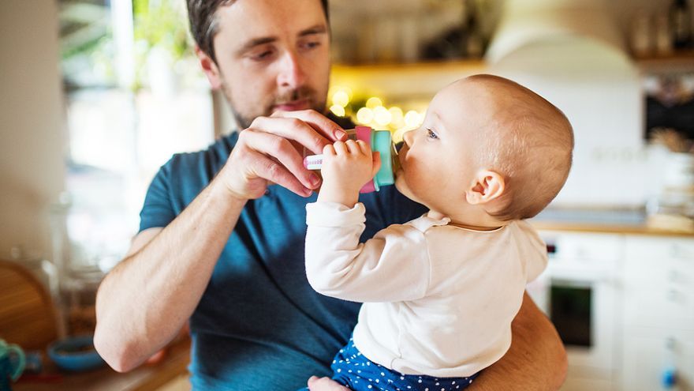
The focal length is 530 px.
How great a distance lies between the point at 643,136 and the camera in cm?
345

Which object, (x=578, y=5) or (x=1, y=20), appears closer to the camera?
(x=1, y=20)

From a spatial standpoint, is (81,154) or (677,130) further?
(677,130)

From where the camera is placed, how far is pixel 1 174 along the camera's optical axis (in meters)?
1.77

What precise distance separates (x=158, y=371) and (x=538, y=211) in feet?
4.03

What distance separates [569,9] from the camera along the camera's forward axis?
308cm

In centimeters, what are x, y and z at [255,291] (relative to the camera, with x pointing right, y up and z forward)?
(-19, -20, 109)

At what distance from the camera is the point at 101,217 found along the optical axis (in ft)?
7.77

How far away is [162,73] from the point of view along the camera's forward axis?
2.56 metres

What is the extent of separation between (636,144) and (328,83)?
9.83ft

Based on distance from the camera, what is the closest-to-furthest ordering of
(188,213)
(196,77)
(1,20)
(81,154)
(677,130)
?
(188,213), (1,20), (81,154), (196,77), (677,130)

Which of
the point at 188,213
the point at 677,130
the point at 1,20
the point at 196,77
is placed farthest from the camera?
the point at 677,130

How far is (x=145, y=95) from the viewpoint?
2.70 meters

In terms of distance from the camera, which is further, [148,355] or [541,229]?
[541,229]

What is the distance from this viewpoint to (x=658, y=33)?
3291 mm

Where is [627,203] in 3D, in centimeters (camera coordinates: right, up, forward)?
(186, -5, 353)

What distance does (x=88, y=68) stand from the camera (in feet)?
7.70

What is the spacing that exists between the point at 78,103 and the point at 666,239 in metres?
3.00

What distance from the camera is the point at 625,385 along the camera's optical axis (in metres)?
3.00

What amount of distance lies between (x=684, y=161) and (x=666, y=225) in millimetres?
509

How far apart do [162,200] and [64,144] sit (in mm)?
1062

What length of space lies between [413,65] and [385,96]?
379mm

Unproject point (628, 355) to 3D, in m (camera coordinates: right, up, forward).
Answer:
(1.58, -0.89, 2.98)
